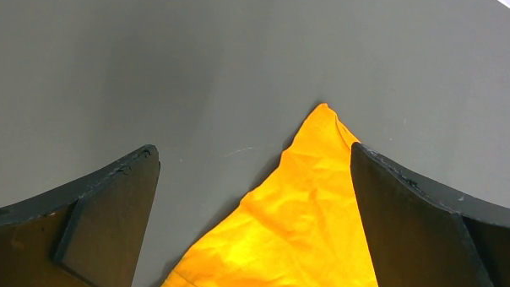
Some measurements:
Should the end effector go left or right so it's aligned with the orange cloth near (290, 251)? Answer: I'd say right.
